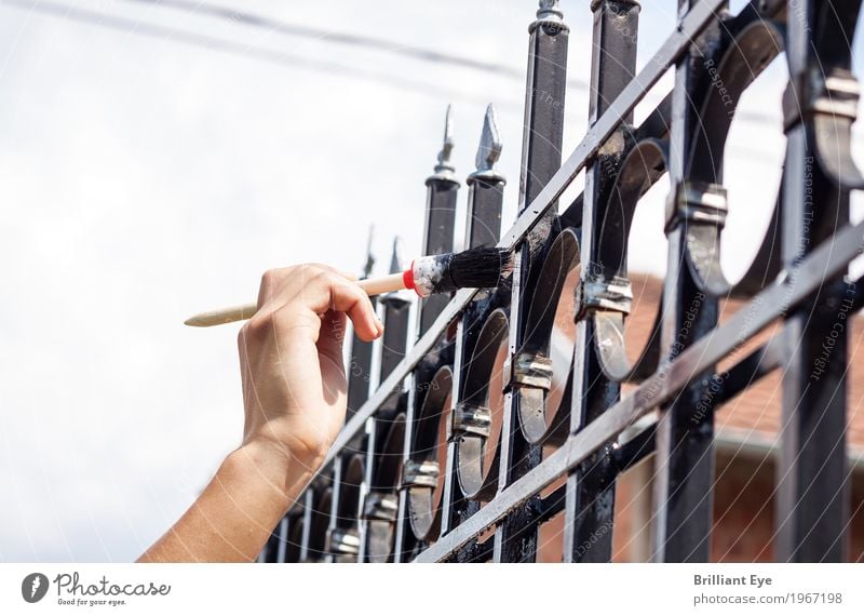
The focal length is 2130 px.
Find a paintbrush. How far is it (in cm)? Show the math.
Position in the image: (413, 279)
Opposite edges: (186, 321), (510, 259)
Size in the image = √((510 - 186)² + (321 - 259)²) = 330 px
Actual size ≈ 18.0 cm
Distance = focal length · actual size / size in the image = 2130 · 18.0 / 330 = 116.2 cm
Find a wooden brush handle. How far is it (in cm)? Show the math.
Position in the image: (253, 307)
Opposite edges: (186, 322), (402, 281)
Size in the image = √((402 - 186)² + (322 - 281)²) = 220 px
Actual size ≈ 11.9 cm
Distance = focal length · actual size / size in the image = 2130 · 11.9 / 220 = 115.2 cm
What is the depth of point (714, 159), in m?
0.990
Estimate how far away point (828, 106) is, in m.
0.907
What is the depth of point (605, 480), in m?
1.036
